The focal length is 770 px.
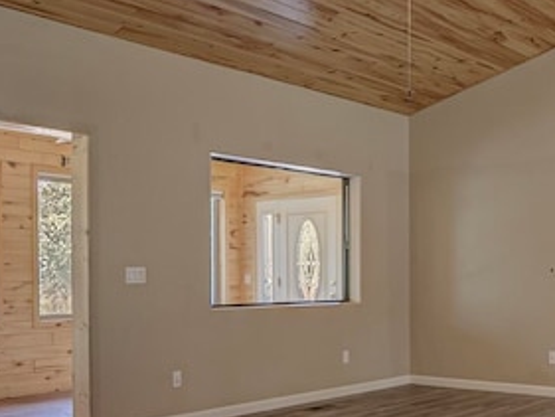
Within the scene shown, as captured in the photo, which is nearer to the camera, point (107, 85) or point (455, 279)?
point (107, 85)

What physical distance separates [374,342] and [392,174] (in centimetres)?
166

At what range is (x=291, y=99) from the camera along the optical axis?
6645 millimetres

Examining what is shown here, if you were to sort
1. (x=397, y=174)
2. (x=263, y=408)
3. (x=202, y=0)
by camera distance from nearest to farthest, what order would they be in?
1. (x=202, y=0)
2. (x=263, y=408)
3. (x=397, y=174)

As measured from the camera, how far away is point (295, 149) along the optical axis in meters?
6.66

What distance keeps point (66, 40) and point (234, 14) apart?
110cm

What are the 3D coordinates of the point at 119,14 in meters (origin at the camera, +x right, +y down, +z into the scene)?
(-1.00, -1.25, 5.13)

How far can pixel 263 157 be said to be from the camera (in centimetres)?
641

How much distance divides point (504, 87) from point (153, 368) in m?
4.02

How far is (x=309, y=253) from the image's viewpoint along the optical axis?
8749mm

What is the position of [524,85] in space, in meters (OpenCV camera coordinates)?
(2.27, -1.13, 6.90)

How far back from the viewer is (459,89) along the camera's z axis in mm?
7269

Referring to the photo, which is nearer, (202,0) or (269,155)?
(202,0)

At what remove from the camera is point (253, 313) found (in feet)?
20.5

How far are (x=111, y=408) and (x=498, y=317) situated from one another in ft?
11.7

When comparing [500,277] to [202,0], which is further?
[500,277]

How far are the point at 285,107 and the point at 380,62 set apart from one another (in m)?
0.89

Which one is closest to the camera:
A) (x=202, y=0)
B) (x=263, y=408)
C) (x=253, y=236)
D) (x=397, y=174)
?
(x=202, y=0)

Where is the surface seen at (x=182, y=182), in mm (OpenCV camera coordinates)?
(-688, -190, 5829)

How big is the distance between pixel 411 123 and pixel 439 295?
1761 mm

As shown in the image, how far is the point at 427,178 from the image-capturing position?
7584mm

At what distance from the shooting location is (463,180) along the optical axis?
731 centimetres

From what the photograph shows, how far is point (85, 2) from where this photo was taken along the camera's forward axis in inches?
194
